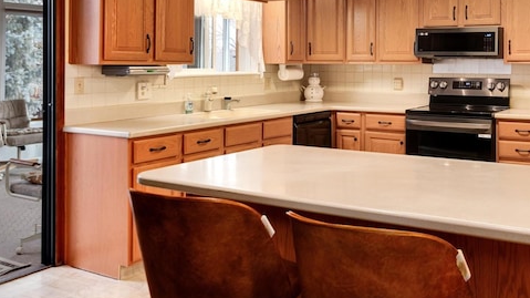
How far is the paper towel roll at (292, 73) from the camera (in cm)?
553.9
